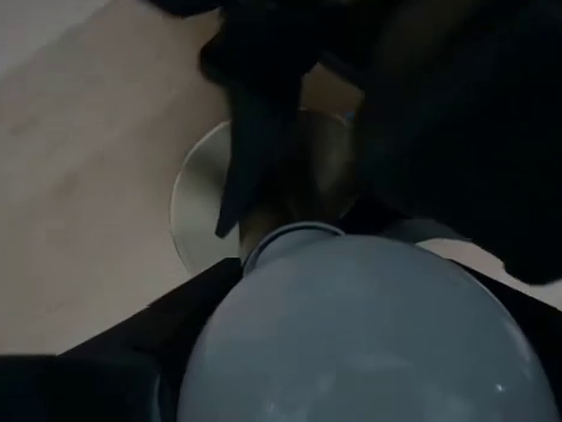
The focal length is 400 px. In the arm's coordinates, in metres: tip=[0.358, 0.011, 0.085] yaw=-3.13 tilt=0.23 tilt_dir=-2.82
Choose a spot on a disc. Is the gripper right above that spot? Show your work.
Disc: at (207, 194)
Going straight down, the gripper lands at: (282, 193)
Gap right in the picture ≈ -0.035 m
Gap up in the picture ≈ 0.001 m
Picture right, in the arm's axes = (cos(yaw), sin(yaw)) = (cos(-3.13), sin(-3.13)) = (-1.000, -0.012)
Picture up, in the arm's axes = (-sin(yaw), cos(yaw)) = (0.012, -1.000)
Move = gap right × picture right + gap up × picture up = -0.035 × (-1.000, -0.012) + 0.001 × (0.012, -1.000) = (0.035, -0.001) m
Goal = tip + move = (0.358, 0.011) + (0.035, -0.001) = (0.393, 0.010) m
Distance to move = √(0.035² + (-0.001)²) = 0.035 m
Lined up (within 0.02 m)? 0.035 ≥ 0.02, so no
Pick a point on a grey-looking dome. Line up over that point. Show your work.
Grey-looking dome: at (358, 325)
Going straight down, the gripper lands at: (282, 193)
Gap right in the picture ≈ -0.011 m, after correcting for the viewing angle (in raw pixels, the point is right of the landing spot)
Gap up in the picture ≈ 0.015 m, after correcting for the viewing angle (in raw pixels, the point is below the landing spot)
Picture right, in the arm's axes = (cos(yaw), sin(yaw)) = (cos(-3.13), sin(-3.13)) = (-1.000, -0.012)
Picture up, in the arm's axes = (-sin(yaw), cos(yaw)) = (0.012, -1.000)
Move = gap right × picture right + gap up × picture up = -0.011 × (-1.000, -0.012) + 0.015 × (0.012, -1.000) = (0.011, -0.015) m
Goal = tip + move = (0.358, 0.011) + (0.011, -0.015) = (0.369, -0.004) m
Distance to move = √(0.011² + (-0.015)²) = 0.019 m
Lined up already (within 0.02 m)? 0.019 < 0.02, so yes
